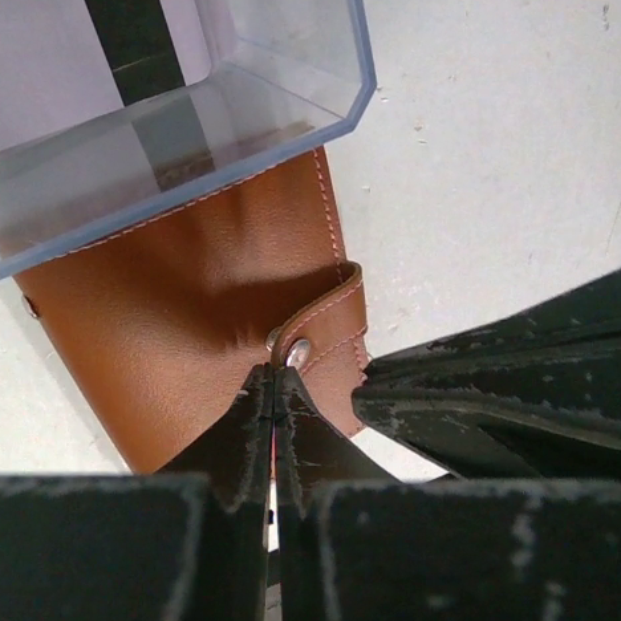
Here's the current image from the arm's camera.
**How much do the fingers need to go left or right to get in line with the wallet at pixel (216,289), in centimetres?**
I'd say 1.5cm left.

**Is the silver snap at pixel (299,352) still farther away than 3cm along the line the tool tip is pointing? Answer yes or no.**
no

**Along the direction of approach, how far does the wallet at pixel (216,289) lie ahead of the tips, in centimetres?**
That'd be 1.6cm.

